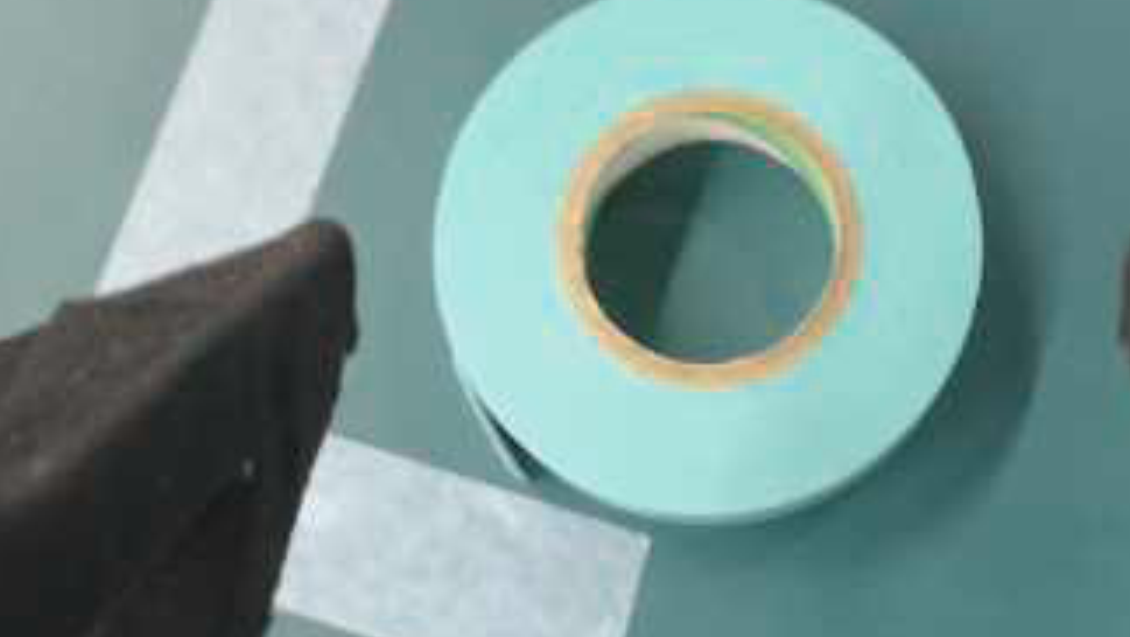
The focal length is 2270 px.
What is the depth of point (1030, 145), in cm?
23.6
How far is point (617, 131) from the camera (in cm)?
22.5
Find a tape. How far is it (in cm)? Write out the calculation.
Location: (666, 64)
Edge pixels: (435, 250), (981, 250)
Span in the image = 981 - 435 = 546 px
True span ≈ 5.3 cm
Depth = focal length · true span / span in the image = 2270 · 5.3 / 546 = 22.0 cm
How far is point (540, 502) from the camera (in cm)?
22.8
